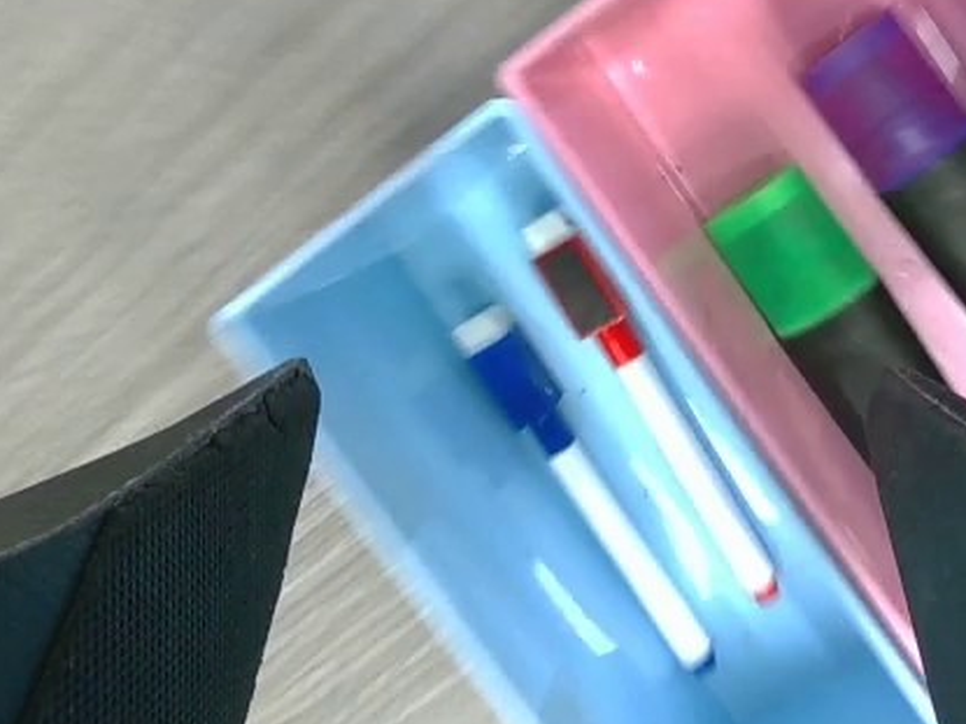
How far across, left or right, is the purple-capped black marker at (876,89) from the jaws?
About 5.8 cm to the right, I think.
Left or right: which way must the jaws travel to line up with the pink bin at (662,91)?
Right, I think.
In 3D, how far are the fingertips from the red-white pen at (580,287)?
Distance is 6.9 cm.
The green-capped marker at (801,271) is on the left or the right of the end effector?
From what I can see, right.
